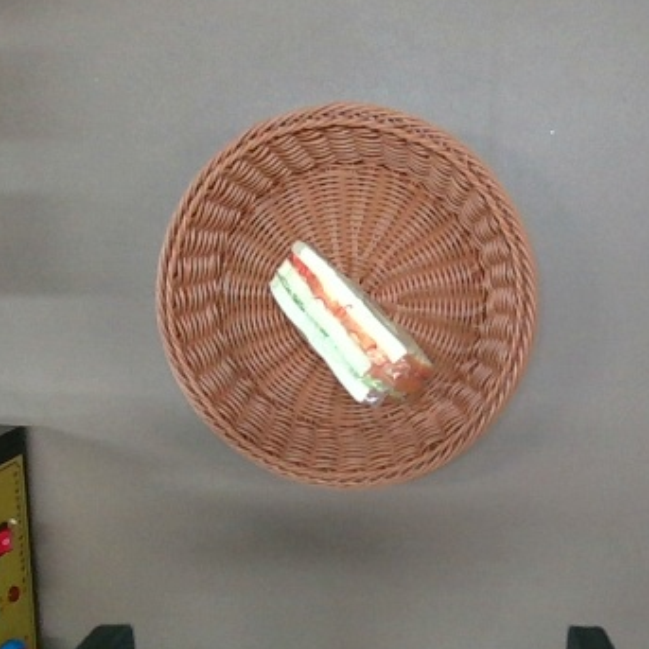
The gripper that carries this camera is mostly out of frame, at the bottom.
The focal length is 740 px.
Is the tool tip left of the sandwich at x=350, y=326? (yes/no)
No
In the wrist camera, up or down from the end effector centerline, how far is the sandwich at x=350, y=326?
4.6 centimeters up.
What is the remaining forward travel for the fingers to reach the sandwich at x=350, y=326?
The sandwich at x=350, y=326 is 37.2 centimeters ahead.
